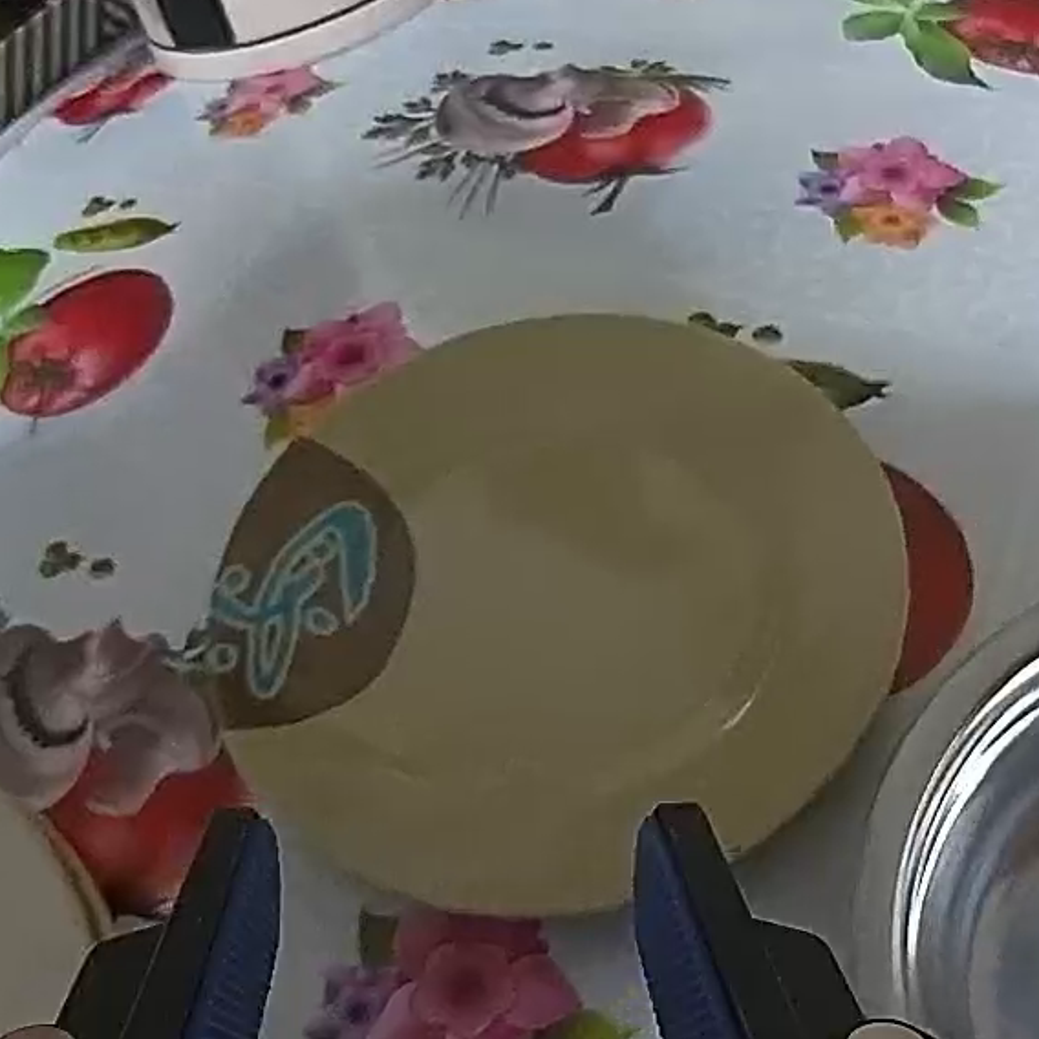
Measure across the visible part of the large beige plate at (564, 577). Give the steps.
Actual size: about 14.7 cm
Edge pixels: (237, 757), (879, 467)
Apparent size = sqrt((879 - 237)^2 + (757 - 467)^2) = 704 px
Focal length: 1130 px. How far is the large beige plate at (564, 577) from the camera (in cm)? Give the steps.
Depth = focal length * actual size / apparent size = 1130 * 14.7 / 704 = 23.6 cm
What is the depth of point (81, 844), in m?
0.244
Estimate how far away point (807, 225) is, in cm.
29.9
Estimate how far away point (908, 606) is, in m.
0.205
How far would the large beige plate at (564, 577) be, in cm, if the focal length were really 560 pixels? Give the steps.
Depth = focal length * actual size / apparent size = 560 * 14.7 / 704 = 11.7 cm
